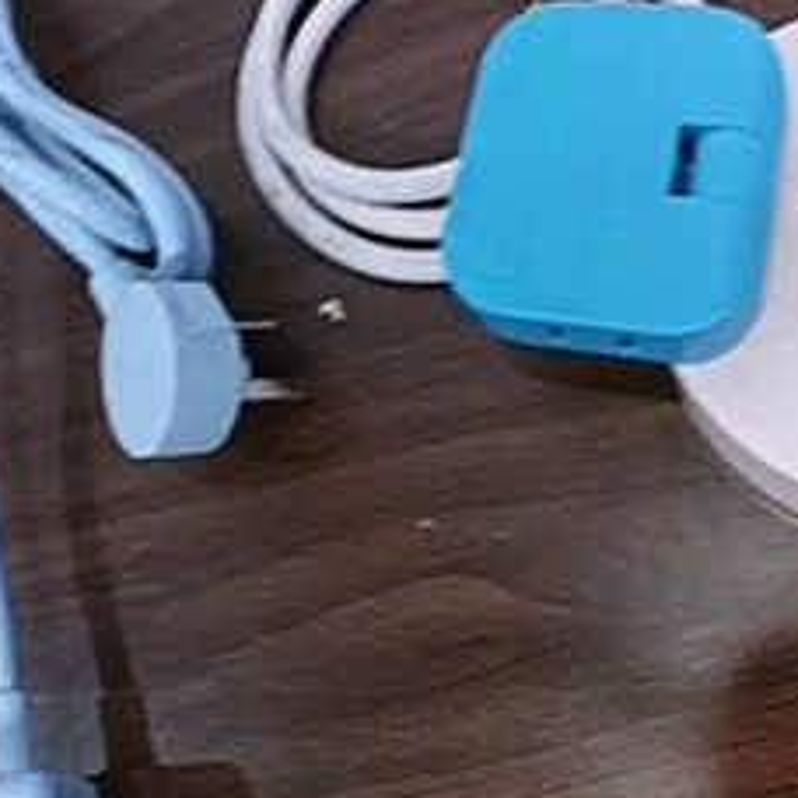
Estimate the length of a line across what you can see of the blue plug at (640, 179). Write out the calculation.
True span ≈ 5.6 cm
Edge pixels: (465, 158), (774, 196)
Apparent span = √((774 - 465)² + (196 - 158)²) = 311 px
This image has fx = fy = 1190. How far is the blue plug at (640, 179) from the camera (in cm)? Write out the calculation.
Depth = focal length · true span / apparent span = 1190 · 5.6 / 311 = 21.4 cm
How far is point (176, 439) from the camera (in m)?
0.24
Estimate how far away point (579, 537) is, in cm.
23.4
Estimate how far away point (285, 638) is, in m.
0.25
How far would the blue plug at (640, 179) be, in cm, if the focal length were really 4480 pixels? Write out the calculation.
Depth = focal length · true span / apparent span = 4480 · 5.6 / 311 = 80.7 cm
